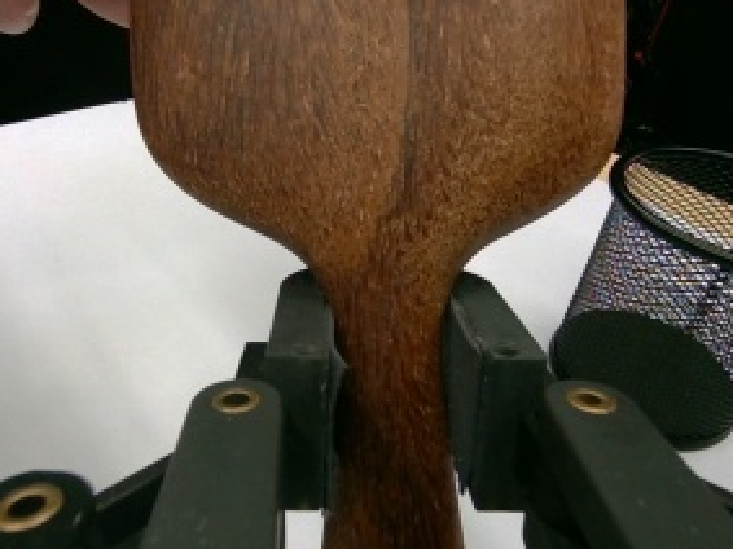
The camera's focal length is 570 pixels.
Can you tell if pixel (511, 252) is closer to the camera than pixel (123, 309)?

nope

How far is pixel (123, 309) away from pixel (255, 330)? Round it.

Pixel (255, 330) lies at a distance from pixel (123, 309) of about 7 centimeters.

Checking: how far is pixel (128, 312) from my camera right now? Round it.

Seen from the camera, pixel (128, 312) lies at a depth of 28 centimeters.

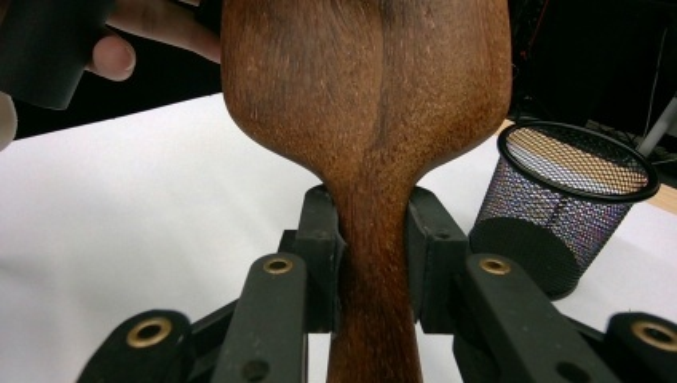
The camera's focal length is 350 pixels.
Can you tell if pixel (251, 109) is closer to the camera than pixel (139, 166)?

yep

How far is pixel (468, 335) away from pixel (47, 163)? Round it.

Pixel (47, 163) lies at a distance from pixel (468, 335) of about 43 centimeters.

Checking: how far is pixel (653, 216) from my camera right now? Round it.

Seen from the camera, pixel (653, 216) lies at a depth of 32 centimeters.

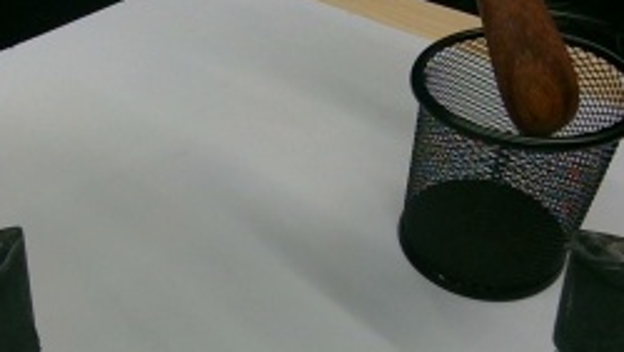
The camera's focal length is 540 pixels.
Can you tell if pixel (572, 21) is closer to the camera than pixel (223, 103)?

nope

How far is pixel (170, 195) away from pixel (53, 300)? Round it.

Pixel (53, 300) lies at a distance from pixel (170, 195) of about 9 centimeters.

Checking: how far is pixel (527, 153) from my camera right now? Round it.

Seen from the camera, pixel (527, 153) lies at a depth of 21 centimeters.

